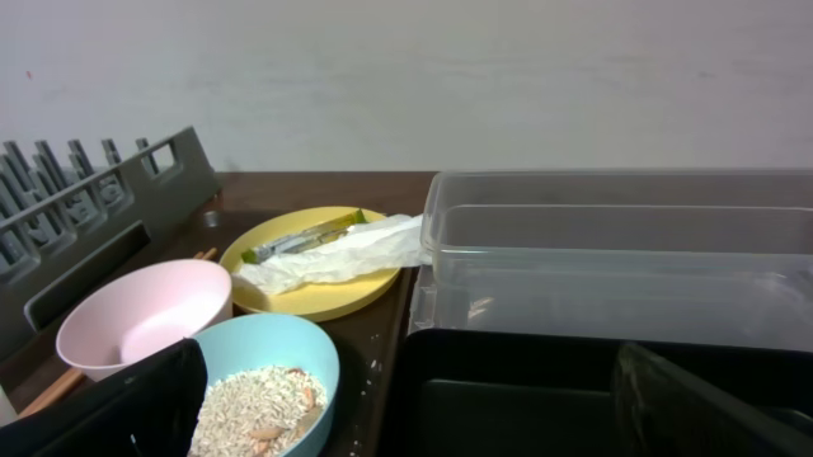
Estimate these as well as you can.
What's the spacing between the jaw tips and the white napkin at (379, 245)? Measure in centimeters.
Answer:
Approximately 29.5 cm
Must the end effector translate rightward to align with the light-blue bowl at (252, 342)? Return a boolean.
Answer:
False
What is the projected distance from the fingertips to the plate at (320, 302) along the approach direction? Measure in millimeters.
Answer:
Approximately 237 mm
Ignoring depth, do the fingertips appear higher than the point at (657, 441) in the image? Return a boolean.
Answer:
True
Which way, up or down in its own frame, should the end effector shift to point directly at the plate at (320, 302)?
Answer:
Down
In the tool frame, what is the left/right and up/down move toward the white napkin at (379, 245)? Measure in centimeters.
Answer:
Left: 2.4 cm, down: 10.6 cm
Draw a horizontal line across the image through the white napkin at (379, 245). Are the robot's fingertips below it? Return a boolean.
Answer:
True
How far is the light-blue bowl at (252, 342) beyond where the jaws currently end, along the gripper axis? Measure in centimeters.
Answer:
Approximately 15.8 cm
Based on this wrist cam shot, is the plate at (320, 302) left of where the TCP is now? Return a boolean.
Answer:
True
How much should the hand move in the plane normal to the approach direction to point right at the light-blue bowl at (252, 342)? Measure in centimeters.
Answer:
Left: 10.8 cm, down: 12.4 cm
